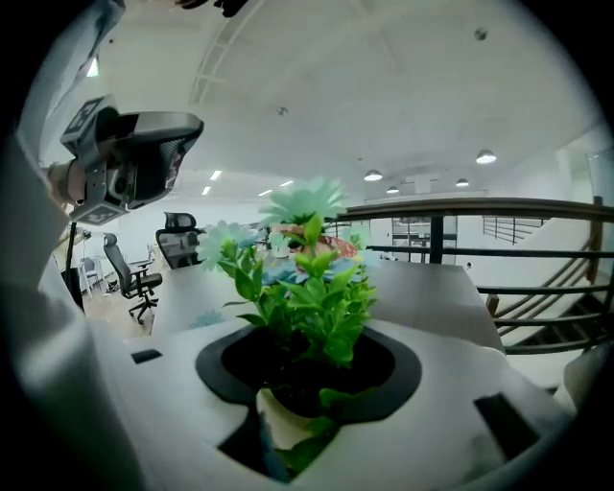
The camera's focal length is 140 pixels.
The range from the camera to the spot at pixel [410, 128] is 293cm.
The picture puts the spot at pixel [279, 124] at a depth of 290cm.
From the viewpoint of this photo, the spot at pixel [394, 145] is 381cm away.
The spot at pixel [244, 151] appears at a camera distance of 280cm.
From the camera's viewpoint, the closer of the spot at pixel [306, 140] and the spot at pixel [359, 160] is the spot at pixel [306, 140].
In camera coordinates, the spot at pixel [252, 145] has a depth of 284cm.
